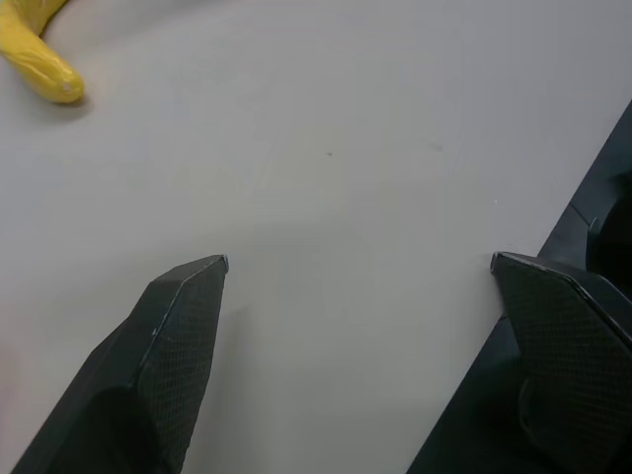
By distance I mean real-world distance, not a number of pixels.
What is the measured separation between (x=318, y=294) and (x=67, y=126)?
132 millimetres

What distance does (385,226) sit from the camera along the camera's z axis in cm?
11.4

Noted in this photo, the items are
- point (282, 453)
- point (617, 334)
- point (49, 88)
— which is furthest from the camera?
point (49, 88)

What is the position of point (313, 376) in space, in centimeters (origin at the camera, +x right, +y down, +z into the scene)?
(-0.1, 3.5, 9.9)

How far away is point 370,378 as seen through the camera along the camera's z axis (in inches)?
3.87

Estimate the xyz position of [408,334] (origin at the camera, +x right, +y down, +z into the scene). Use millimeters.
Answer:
(24, 25, 102)

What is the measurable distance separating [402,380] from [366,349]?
12 mm

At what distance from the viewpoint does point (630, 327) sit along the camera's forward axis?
0.197 ft

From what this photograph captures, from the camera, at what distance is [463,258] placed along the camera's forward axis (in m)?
0.108

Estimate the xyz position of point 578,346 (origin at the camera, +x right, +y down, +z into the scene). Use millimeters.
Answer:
(46, 19, 68)

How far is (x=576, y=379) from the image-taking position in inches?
2.67

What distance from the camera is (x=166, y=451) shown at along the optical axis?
64 mm

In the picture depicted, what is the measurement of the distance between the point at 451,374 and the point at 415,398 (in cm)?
1.1

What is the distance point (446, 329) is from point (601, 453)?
43 mm

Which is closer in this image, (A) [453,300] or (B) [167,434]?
(B) [167,434]

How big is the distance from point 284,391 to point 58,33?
0.210 metres

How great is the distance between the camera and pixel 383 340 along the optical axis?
0.336ft

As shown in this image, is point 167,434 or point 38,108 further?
point 38,108

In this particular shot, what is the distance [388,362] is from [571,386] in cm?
4.1

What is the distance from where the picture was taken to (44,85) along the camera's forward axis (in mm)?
158

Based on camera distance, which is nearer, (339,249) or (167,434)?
(167,434)

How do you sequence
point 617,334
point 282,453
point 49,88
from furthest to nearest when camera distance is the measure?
point 49,88
point 282,453
point 617,334

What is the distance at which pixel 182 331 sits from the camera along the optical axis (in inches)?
2.80
